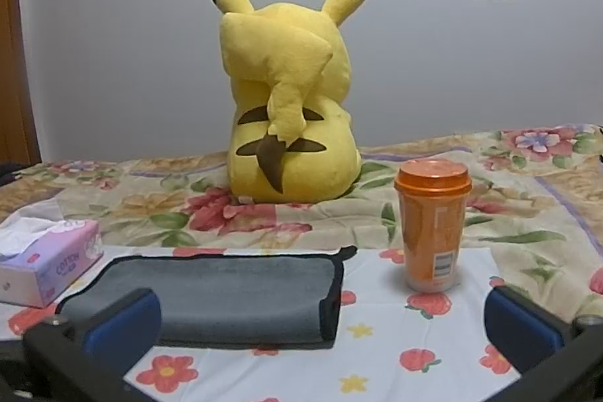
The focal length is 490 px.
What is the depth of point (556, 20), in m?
1.691
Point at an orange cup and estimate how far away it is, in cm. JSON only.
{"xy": [431, 188], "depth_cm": 48.6}
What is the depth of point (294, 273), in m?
0.566
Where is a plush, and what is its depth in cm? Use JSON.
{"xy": [287, 65], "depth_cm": 78.9}
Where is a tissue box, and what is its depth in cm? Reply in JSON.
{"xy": [30, 278], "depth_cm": 49.8}
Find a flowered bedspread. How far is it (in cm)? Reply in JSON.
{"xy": [567, 236], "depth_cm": 64.6}
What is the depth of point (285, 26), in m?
0.800
